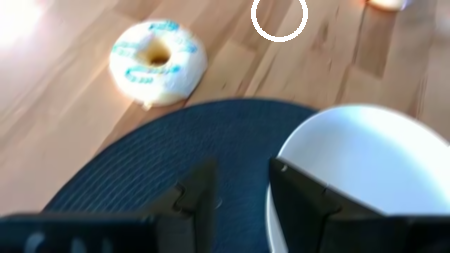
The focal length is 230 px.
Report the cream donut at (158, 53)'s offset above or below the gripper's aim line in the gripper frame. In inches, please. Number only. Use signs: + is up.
1.9
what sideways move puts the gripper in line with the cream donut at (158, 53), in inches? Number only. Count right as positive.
-2.9
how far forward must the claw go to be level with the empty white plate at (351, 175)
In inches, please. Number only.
3.3
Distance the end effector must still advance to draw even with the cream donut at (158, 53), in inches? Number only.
4.9
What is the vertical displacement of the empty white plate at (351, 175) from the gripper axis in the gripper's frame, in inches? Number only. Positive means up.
-2.2
